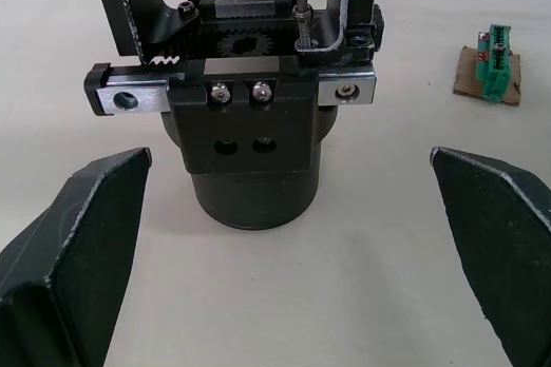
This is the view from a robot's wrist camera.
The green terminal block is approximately 1.4 centimetres in width.
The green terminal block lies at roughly 18.0 centimetres from the camera.
